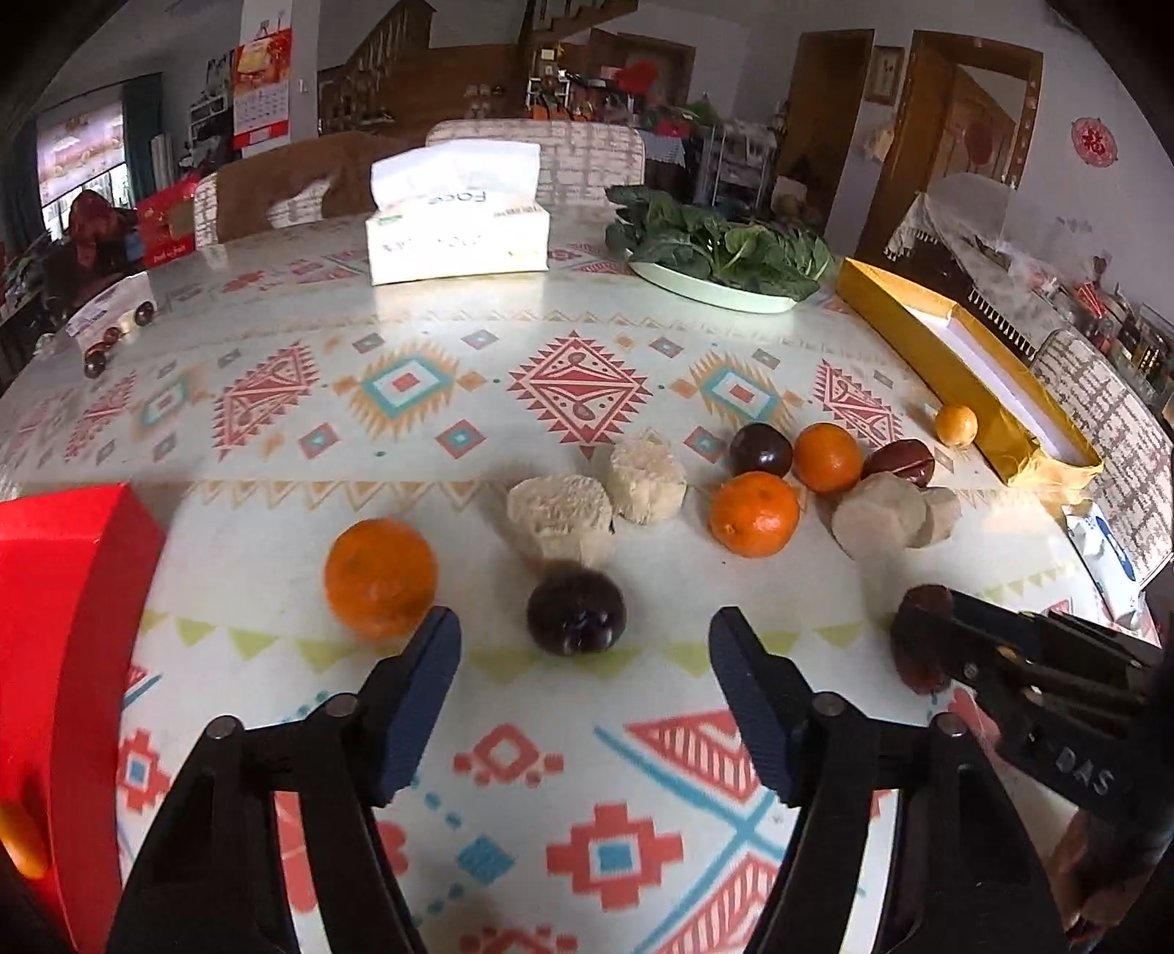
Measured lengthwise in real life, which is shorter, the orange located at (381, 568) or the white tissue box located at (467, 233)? The orange
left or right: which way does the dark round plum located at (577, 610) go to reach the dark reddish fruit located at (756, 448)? Right
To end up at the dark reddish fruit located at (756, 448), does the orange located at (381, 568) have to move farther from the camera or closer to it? Farther
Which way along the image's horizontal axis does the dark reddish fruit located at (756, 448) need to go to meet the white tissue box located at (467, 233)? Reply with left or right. Left
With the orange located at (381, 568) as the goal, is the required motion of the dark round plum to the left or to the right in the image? Left
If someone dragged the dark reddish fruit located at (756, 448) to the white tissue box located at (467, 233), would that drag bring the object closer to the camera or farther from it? Farther
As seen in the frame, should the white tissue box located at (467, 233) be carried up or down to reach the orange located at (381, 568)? Down
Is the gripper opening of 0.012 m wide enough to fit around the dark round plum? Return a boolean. False
